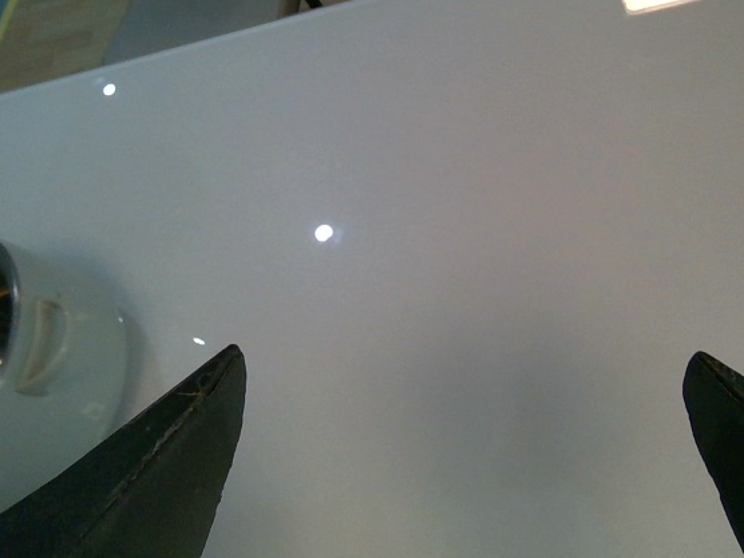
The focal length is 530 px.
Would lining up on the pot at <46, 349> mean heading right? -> no
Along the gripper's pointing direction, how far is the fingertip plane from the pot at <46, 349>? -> ~24.1 centimetres
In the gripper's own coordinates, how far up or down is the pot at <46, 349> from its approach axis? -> 20.6 centimetres down
